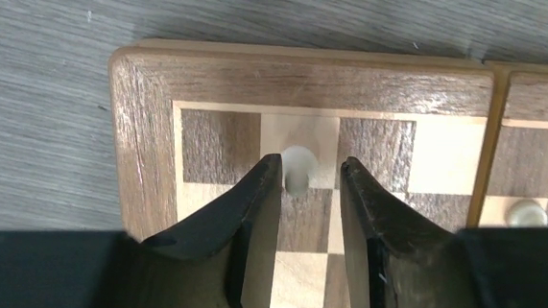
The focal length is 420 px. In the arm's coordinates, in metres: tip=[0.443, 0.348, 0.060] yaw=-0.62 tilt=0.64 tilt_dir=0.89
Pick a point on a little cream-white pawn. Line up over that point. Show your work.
Little cream-white pawn: pixel (299, 164)
Spot straight below the gripper: (307, 151)
Error right in the image ~ -0.003 m
Error up in the image ~ -0.005 m
Image right, in the arm's axes = (cos(yaw), sin(yaw)) = (cos(-0.62), sin(-0.62)) = (0.814, -0.581)
Image up, in the arm's axes = (-sin(yaw), cos(yaw)) = (0.581, 0.814)
Move = error right * image right + error up * image up = -0.003 * (0.814, -0.581) + (-0.005) * (0.581, 0.814) = (-0.005, -0.002) m
Target = tip + move = (0.443, 0.348) + (-0.005, -0.002) = (0.438, 0.346) m
Length of the move = sqrt((-0.005)**2 + (-0.002)**2) = 0.005 m
Lined up already (within 0.02 m)? 0.005 < 0.02, so yes
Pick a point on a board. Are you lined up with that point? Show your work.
Board: pixel (218, 103)
Spot straight below the gripper: (307, 151)
Error right in the image ~ -0.033 m
Error up in the image ~ 0.020 m
Image right, in the arm's axes = (cos(yaw), sin(yaw)) = (cos(-0.62), sin(-0.62)) = (0.814, -0.581)
Image up, in the arm's axes = (-sin(yaw), cos(yaw)) = (0.581, 0.814)
Move = error right * image right + error up * image up = -0.033 * (0.814, -0.581) + 0.020 * (0.581, 0.814) = (-0.015, 0.035) m
Target = tip + move = (0.443, 0.348) + (-0.015, 0.035) = (0.428, 0.383) m
Length of the move = sqrt((-0.015)**2 + 0.035**2) = 0.038 m
Lined up (within 0.02 m)? 0.038 >= 0.02, so no
